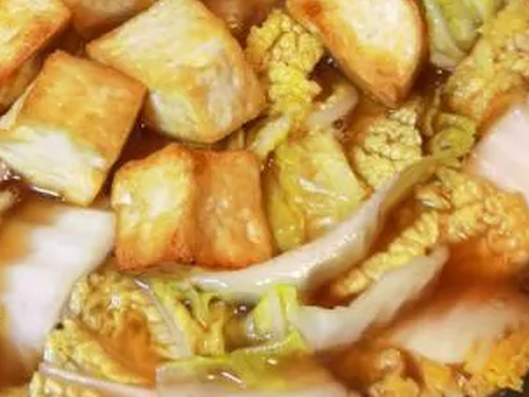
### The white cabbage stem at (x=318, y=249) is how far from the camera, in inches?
13.0 inches.

